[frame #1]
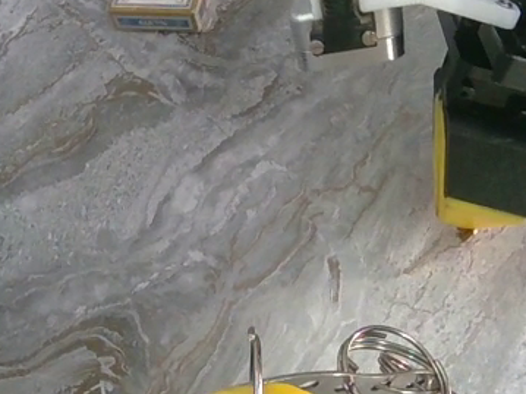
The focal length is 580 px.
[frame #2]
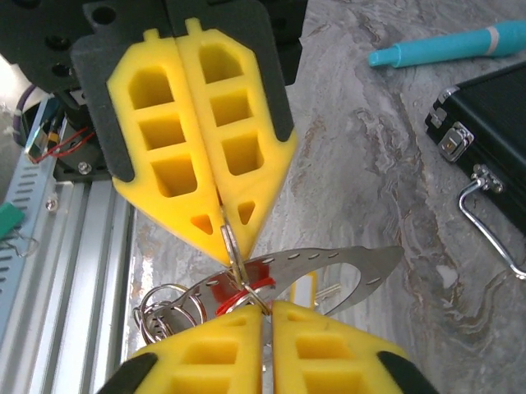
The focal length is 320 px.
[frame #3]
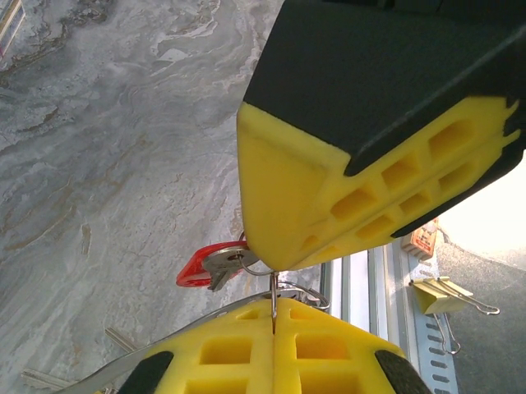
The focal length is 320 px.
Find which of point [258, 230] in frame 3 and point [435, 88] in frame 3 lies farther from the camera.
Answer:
point [258, 230] in frame 3
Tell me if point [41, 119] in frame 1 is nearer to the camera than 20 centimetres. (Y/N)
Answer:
N
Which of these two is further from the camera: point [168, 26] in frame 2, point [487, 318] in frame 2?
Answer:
point [487, 318] in frame 2
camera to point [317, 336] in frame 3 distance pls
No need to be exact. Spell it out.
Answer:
seven centimetres
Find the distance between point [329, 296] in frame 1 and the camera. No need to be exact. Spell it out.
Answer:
twenty-eight centimetres
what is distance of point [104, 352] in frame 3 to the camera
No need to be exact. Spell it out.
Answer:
twenty-one centimetres
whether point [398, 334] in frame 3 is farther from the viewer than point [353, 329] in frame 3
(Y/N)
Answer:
Y
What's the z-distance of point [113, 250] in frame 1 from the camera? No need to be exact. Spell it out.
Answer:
thirty centimetres
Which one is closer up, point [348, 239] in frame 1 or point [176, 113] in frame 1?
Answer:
point [348, 239] in frame 1
